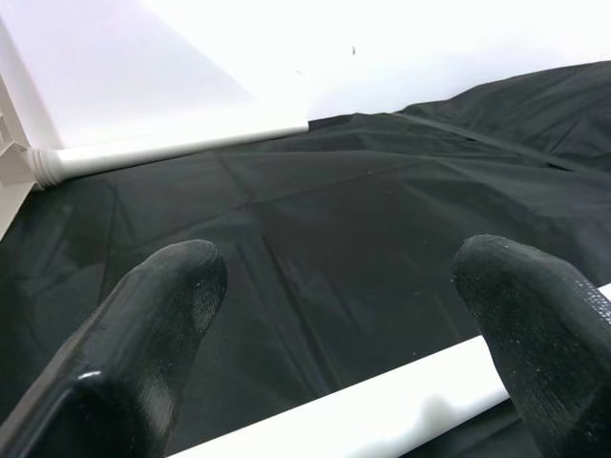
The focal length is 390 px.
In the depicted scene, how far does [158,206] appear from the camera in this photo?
41.0 centimetres

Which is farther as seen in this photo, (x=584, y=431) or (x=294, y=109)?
(x=294, y=109)

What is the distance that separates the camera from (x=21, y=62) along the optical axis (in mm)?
486

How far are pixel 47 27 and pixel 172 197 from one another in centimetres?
28.8

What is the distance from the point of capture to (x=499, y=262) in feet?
0.27

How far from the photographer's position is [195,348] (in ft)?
0.27

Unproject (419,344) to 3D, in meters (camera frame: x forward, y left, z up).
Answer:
(0.208, -0.060, -0.064)

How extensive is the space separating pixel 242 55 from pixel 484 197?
1.360 feet

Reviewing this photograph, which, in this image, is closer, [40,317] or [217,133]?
[40,317]

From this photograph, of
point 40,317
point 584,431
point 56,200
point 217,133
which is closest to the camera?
point 584,431

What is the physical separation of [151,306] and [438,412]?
15.0 centimetres

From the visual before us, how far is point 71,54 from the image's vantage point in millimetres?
502

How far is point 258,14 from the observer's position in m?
0.56

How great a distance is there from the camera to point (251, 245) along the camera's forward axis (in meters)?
0.32

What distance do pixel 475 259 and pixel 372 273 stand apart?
7.12 inches

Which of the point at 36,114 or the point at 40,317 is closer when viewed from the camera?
the point at 40,317

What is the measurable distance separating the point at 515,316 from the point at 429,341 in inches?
5.67

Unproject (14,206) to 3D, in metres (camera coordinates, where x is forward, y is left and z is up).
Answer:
(0.408, 0.314, 0.022)

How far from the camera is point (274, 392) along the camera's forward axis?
191 millimetres

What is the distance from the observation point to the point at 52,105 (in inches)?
20.41

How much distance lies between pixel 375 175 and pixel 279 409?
30.0cm

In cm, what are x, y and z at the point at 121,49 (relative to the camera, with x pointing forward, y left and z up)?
(52.0, 25.4, 24.2)

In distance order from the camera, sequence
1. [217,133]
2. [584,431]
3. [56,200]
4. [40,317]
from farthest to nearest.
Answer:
[217,133], [56,200], [40,317], [584,431]
